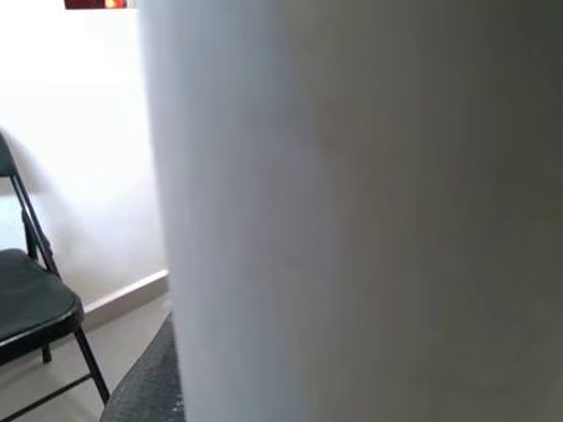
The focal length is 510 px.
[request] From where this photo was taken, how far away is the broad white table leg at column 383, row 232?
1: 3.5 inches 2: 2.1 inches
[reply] 2
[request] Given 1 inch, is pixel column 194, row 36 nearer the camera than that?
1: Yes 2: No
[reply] 2
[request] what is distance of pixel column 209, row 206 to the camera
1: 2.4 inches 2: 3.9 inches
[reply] 1
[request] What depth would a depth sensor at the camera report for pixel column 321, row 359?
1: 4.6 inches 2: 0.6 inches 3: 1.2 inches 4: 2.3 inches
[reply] 4
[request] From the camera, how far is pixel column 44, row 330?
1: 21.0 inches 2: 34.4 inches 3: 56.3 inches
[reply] 2
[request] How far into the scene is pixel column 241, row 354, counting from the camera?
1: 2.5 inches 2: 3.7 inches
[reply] 1
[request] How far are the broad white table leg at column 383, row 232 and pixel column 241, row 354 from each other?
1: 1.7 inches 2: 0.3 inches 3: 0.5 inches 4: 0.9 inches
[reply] 4
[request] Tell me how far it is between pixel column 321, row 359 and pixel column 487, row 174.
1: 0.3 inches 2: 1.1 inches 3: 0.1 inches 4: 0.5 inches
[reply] 2
